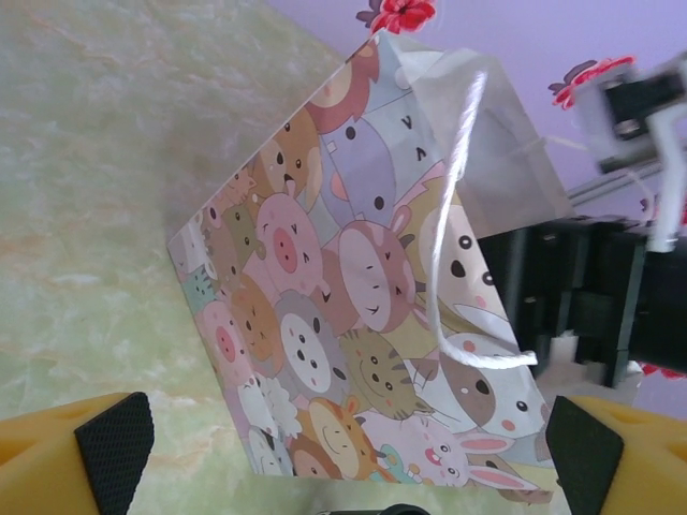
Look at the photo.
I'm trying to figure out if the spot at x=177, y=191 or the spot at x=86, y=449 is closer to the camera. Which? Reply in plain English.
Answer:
The spot at x=86, y=449 is closer.
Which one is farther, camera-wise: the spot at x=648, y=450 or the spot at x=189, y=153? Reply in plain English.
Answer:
The spot at x=189, y=153, I'd say.
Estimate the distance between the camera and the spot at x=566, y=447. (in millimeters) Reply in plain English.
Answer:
Its depth is about 87 mm.
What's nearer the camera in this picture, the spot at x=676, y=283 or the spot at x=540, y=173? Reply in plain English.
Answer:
The spot at x=676, y=283, I think.
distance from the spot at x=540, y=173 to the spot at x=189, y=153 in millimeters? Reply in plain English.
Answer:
Estimated: 317 mm.
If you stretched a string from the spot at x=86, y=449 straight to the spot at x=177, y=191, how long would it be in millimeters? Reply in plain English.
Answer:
I'd say 349 mm.
